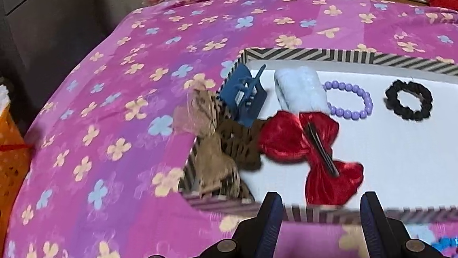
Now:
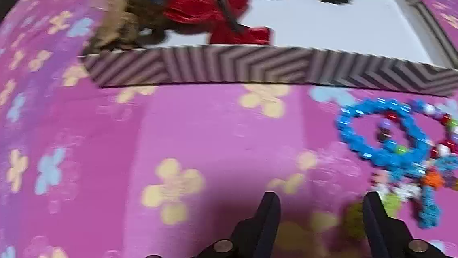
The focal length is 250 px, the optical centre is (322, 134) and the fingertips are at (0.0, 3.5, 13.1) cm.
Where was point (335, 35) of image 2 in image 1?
[418, 164]
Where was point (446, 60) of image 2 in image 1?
out of view
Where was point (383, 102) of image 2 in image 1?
out of view
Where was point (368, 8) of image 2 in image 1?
[445, 122]
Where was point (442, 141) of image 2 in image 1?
out of view
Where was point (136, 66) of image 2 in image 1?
[240, 209]
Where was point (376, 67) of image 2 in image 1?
[456, 213]
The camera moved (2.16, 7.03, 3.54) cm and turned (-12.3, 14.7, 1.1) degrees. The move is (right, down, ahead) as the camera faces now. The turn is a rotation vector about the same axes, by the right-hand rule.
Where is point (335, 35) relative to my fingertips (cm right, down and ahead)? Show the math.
In image 1: (418, 164)
Lens distortion: too large to triangulate
Depth by eye ≈ 23.0 cm
Right of the camera ≈ 1.2 cm
Down from the camera ≈ -9.7 cm
From the fingertips = (right, down, depth) - fingertips = (1.2, -9.7, 23.0) - (0.0, 3.5, 13.1) = (1.2, -13.2, 9.9) cm
Is that point where the fingertips would close? no
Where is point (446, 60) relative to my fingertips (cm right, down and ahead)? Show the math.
In image 1: out of view, so can't triangulate
Depth by eye ≈ 22.4 cm
Right of the camera ≈ 12.6 cm
Down from the camera ≈ -7.6 cm
From the fingertips = (right, down, depth) - fingertips = (12.6, -7.6, 22.4) - (0.0, 3.5, 13.1) = (12.6, -11.1, 9.3) cm
Is that point where the fingertips would close? no
